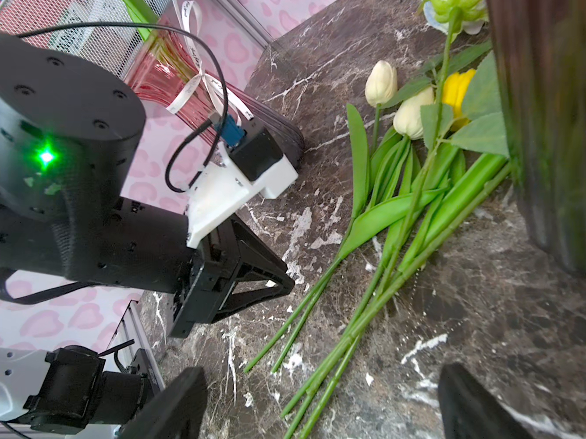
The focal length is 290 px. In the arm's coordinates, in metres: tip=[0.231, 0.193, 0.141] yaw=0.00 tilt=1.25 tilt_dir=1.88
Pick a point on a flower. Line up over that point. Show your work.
Flower: pixel (408, 127)
Going straight down, the gripper lands at: (470, 421)
Offset right in the image: about 0.021 m (measured in the arm's xy plane; from this camera angle, the point appears left of the landing spot)
Offset up in the image: about 0.208 m
Image right, in the arm's axes = (cos(yaw), sin(yaw)) = (cos(0.00), sin(0.00)) = (1.000, 0.000)
Image up, in the arm's axes = (-sin(yaw), cos(yaw)) = (0.000, 1.000)
Move = offset right * image right + offset up * image up = 0.021 * (1.000, 0.000) + 0.208 * (0.000, 1.000) = (0.021, 0.208) m
Target = tip + move = (0.231, 0.193) + (0.021, 0.208) = (0.252, 0.401) m
Distance to move = sqrt(0.021^2 + 0.208^2) = 0.209 m
Lined up already (within 0.02 m)? 0.209 >= 0.02, so no
